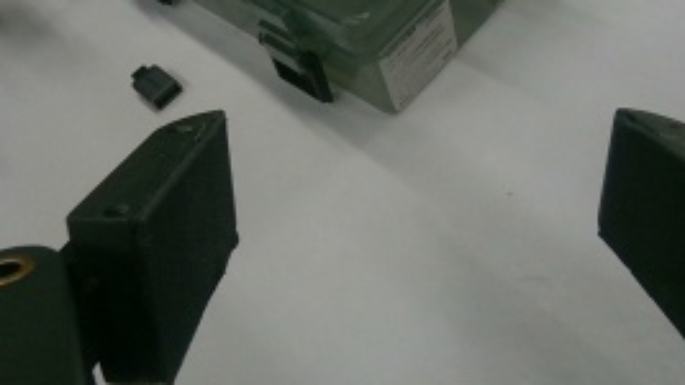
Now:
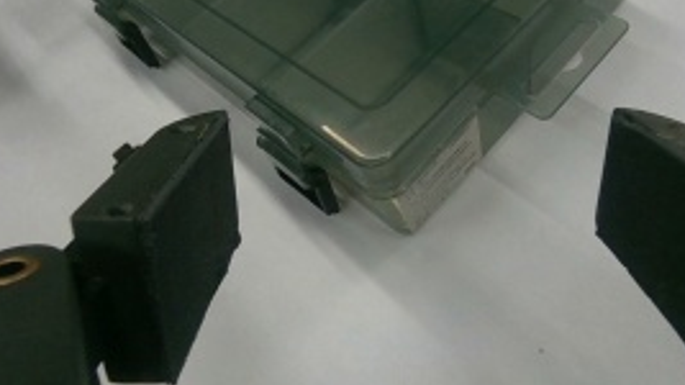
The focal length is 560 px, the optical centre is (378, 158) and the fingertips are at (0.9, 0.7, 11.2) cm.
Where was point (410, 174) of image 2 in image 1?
[389, 42]
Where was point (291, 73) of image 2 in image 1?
out of view
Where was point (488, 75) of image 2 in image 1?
out of view
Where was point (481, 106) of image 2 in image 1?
out of view
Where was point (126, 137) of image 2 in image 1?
[144, 60]
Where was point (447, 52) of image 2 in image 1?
out of view
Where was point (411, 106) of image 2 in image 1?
out of view
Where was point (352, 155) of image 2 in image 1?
[336, 18]
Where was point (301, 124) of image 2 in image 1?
[294, 3]
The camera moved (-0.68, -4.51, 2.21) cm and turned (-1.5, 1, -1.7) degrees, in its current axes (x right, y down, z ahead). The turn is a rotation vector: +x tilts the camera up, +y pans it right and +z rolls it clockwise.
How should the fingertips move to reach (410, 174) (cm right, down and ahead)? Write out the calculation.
Match in image 1: (389, 42)
Lens distortion: small
With the camera's turn undone = (389, 42) rotated by (1.5, -1, 1.7) degrees = (383, 27)
Disparity in y = 27 - 174 = -147 px
Pixels from centre = 27 - 158 = -131 px
Depth = (focal length * move down - pixels from centre * move ahead) / disparity = (560 * (-4.51) - (-131) * 2.21) / (-147) = (-2525.6 - (-289.51)) / (-147) = -2236.09 / (-147) = 15.2 cm
Right of the camera = (x - centre x) * depth / focal length = (410 - 378) * 15.2 / 560 = 0.9 cm
Down from the camera = (y - centre y) * depth / focal length = (174 - 158) * 15.2 / 560 = 0.4 cm
Offset = (right, down, depth) - fingertips = (0.9, 0.4, 15.2) - (0.9, 0.7, 11.2) = (0.0, -0.3, 4.0) cm
If I closed now, would that point be between the fingertips? no
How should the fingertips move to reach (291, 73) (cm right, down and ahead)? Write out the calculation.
Match in image 1: out of view, so can't triangulate
Estimated depth ≈ 16.4 cm
Right of the camera = (x - centre x) * depth / focal length = (291 - 378) * 16.4 / 560 = -2.5 cm
Down from the camera = (y - centre y) * depth / focal length = (73 - 158) * 16.4 / 560 = -2.5 cm
Offset = (right, down, depth) - fingertips = (-2.5, -2.5, 16.4) - (0.9, 0.7, 11.2) = (-3.4, -3.2, 5.2) cm
If I closed now, would that point be between the fingertips? no
